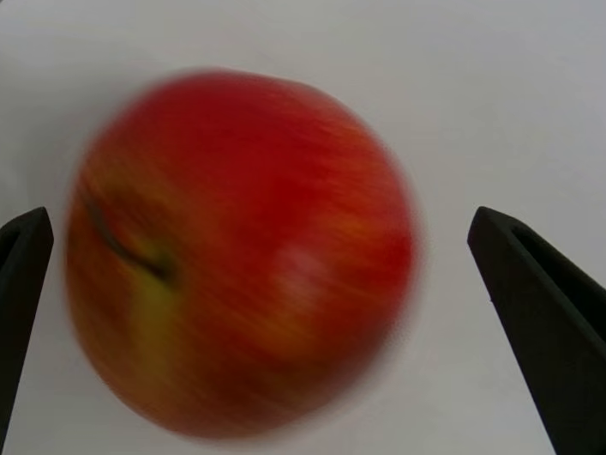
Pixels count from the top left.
- Depth of point (485, 300) from the viewer? Measure in centimetres. A rough figure will do.
- The depth is 19 cm.
- Next: depth of point (97, 49) minus depth of point (549, 298). Measure in centimetres. A rough figure will do.
- by 10 cm
- How far away does point (549, 198) sit from the point where this was shot? Measure in centimetres. A rough figure will do.
- Maybe 20 cm.
